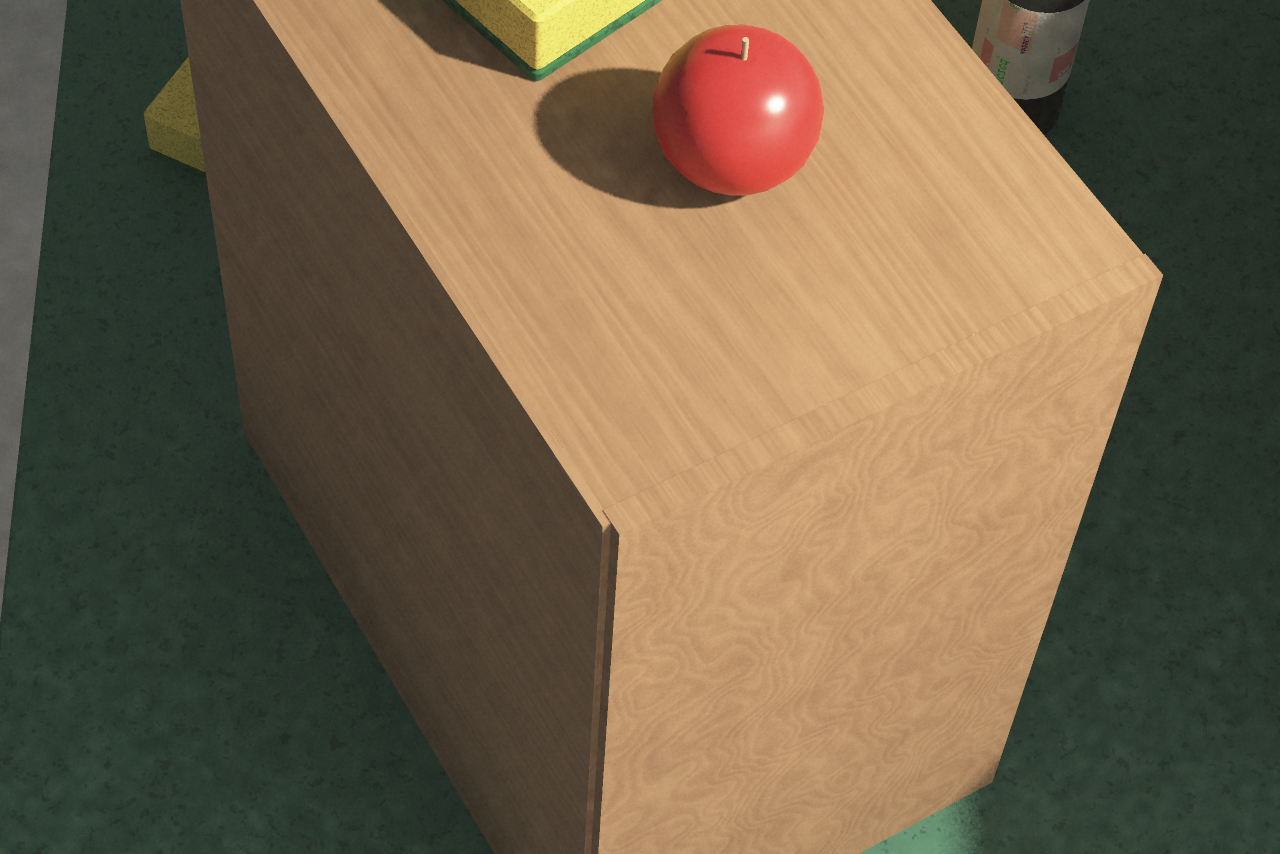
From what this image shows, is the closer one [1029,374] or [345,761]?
[1029,374]

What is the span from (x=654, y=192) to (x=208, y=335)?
0.547 m

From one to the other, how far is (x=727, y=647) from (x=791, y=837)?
243mm

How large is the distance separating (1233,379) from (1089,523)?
134 mm

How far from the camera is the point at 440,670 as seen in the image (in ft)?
4.265

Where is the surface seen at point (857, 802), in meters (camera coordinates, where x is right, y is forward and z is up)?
(0.105, 1.312, -0.181)

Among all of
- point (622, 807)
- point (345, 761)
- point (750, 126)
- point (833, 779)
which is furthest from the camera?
point (345, 761)

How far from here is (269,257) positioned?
1.260 m

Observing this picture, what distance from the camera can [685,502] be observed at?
969 millimetres

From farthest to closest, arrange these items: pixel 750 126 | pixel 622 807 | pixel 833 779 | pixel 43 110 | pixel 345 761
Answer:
pixel 43 110 > pixel 345 761 > pixel 833 779 > pixel 622 807 > pixel 750 126

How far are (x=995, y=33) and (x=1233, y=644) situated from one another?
0.380 meters

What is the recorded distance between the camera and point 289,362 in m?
1.316

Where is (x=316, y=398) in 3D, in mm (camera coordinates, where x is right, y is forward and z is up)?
(-154, 1295, 14)

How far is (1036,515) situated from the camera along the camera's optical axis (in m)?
1.152

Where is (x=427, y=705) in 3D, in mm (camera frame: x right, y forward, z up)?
(-106, 1361, -140)

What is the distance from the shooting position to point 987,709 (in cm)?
130.8

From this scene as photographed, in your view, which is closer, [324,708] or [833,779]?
[833,779]

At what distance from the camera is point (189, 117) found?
1.568 m

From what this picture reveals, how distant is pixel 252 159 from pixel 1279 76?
29.05 inches

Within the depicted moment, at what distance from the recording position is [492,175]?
41.25 inches

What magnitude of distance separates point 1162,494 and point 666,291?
1.841 ft

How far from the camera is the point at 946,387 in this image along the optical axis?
3.311 ft
